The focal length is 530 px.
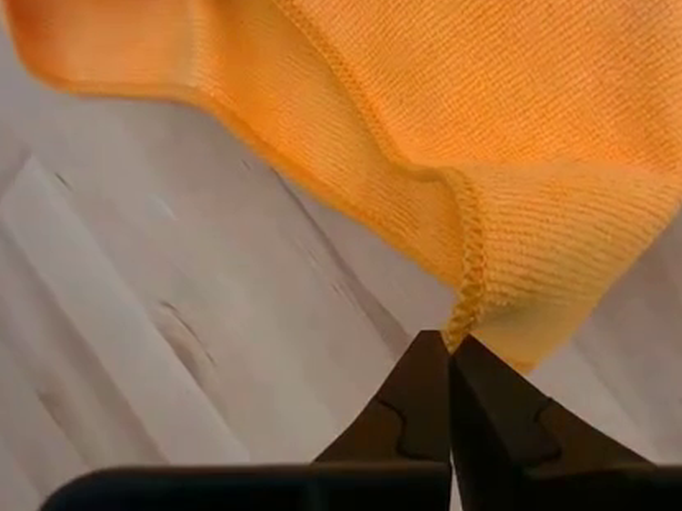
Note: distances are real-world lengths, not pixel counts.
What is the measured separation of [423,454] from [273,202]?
0.153 meters

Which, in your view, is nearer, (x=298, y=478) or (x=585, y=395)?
(x=298, y=478)

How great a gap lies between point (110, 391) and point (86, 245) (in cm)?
6.9

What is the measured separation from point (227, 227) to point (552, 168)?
12.7 centimetres

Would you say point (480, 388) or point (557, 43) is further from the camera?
point (557, 43)

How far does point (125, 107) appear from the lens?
0.225m

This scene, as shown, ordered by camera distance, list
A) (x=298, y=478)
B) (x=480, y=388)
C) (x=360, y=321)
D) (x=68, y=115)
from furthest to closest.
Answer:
1. (x=68, y=115)
2. (x=360, y=321)
3. (x=480, y=388)
4. (x=298, y=478)

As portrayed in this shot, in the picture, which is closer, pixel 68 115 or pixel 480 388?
pixel 480 388

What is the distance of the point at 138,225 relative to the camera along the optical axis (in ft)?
0.768

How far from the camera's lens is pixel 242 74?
0.190m

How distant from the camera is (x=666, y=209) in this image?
12.7 centimetres

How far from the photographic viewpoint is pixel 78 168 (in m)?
0.243

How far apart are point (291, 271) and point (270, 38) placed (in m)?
0.083

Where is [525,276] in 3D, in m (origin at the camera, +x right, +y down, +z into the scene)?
(0.039, 0.005, 0.109)

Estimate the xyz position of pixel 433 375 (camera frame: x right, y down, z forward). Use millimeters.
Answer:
(14, 19, 82)

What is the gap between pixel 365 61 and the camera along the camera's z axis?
165mm

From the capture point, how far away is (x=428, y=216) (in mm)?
154

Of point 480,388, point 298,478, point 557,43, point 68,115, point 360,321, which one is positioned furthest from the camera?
point 68,115

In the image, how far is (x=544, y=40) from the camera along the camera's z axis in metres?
0.145

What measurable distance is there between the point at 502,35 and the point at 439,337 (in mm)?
97

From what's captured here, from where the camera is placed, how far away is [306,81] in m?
0.182

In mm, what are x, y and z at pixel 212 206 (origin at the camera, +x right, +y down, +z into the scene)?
(-49, -19, 215)

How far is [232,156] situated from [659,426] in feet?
0.574
